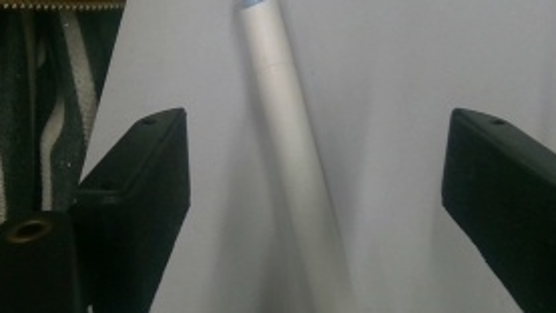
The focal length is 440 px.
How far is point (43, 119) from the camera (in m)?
0.183
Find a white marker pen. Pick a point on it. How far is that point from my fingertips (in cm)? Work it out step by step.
Where the fingertips would meet: at (305, 135), depth ≈ 11.2 cm
White marker pen: at (296, 151), depth ≈ 13.1 cm
Ahead = object depth - fingertip depth = 13.1 - 11.2 = 1.9 cm
Right of the fingertips ≈ -0.1 cm
Down from the fingertips ≈ 0.6 cm
Total distance = sqrt(ahead^2 + right^2 + down^2) = sqrt(1.9^2 + (-0.1)^2 + 0.6^2) = 2.0 cm
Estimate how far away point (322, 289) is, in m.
0.126
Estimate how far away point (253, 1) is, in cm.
13.9
